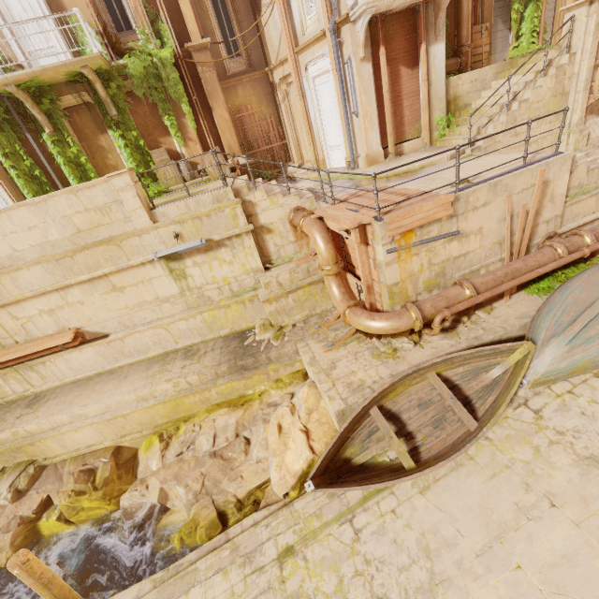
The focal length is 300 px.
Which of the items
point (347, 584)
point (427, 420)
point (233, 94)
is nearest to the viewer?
point (347, 584)

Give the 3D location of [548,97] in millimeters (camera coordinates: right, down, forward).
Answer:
(8315, -6724, 9984)

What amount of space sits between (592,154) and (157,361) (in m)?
16.7

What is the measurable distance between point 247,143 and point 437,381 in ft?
45.7

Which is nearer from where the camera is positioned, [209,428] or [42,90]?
[209,428]

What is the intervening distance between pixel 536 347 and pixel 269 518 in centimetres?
692

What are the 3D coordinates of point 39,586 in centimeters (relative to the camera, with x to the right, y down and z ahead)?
(-570, 629, 657)

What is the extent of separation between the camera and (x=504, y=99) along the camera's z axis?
10.5 metres

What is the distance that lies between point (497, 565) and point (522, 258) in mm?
6522

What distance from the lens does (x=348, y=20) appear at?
9.42 m

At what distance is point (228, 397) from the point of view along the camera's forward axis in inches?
375

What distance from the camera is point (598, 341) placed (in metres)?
6.00

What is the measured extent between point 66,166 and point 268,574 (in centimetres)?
1477

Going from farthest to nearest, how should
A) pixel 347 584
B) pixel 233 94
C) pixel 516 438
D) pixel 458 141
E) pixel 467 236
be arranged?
pixel 233 94 → pixel 458 141 → pixel 467 236 → pixel 516 438 → pixel 347 584

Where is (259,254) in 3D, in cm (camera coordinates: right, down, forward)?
(-132, -151, 995)

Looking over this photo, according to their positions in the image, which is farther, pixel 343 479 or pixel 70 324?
pixel 70 324

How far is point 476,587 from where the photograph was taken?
4.69m

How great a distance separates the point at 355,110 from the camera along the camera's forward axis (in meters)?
10.7

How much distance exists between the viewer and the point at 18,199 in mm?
11719

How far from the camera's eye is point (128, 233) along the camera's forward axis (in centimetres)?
875

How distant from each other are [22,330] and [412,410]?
12053mm

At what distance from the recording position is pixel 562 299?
22.3 feet
